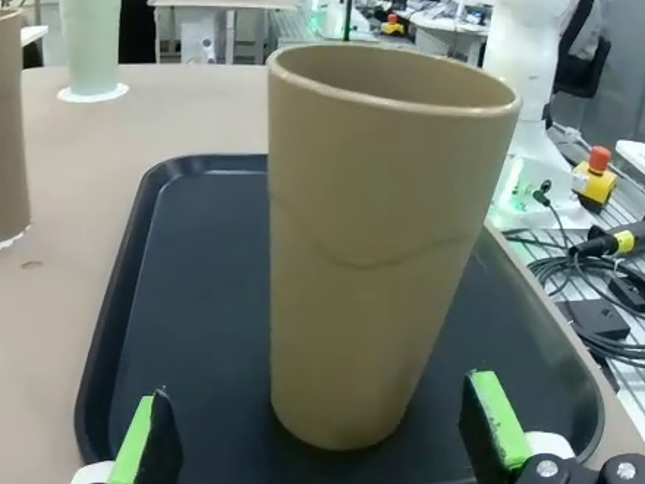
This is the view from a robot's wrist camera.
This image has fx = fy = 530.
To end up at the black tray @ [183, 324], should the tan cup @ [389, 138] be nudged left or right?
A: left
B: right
A
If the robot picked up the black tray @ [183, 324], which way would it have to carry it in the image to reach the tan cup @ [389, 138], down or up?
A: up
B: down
A
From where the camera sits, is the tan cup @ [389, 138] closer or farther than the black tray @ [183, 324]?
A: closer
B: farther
A
